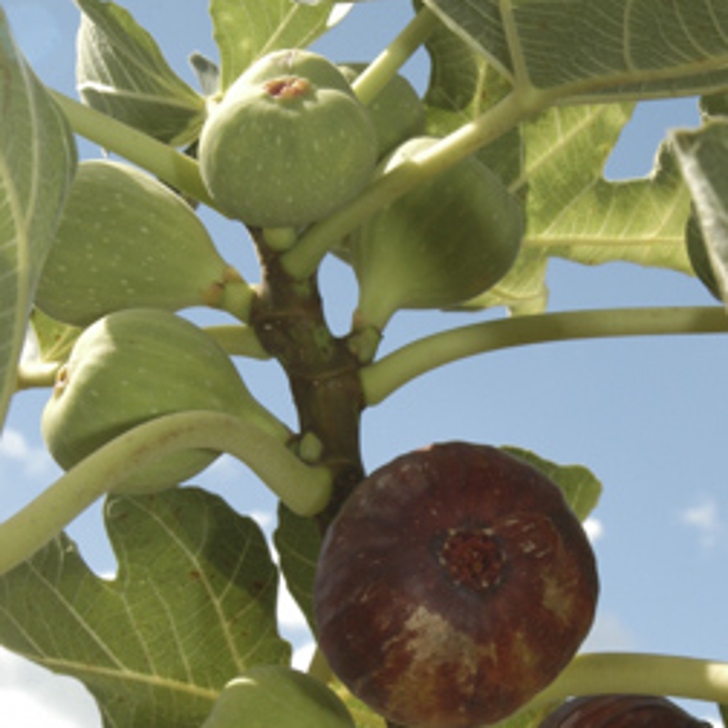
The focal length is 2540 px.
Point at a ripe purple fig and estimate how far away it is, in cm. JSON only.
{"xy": [455, 587], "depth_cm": 44.8}
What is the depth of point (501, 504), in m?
0.457
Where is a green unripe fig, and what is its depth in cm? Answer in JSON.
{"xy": [145, 391], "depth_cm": 46.8}
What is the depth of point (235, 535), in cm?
55.8
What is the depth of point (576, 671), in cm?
46.4
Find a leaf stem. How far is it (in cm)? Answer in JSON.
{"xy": [527, 336], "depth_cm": 50.7}
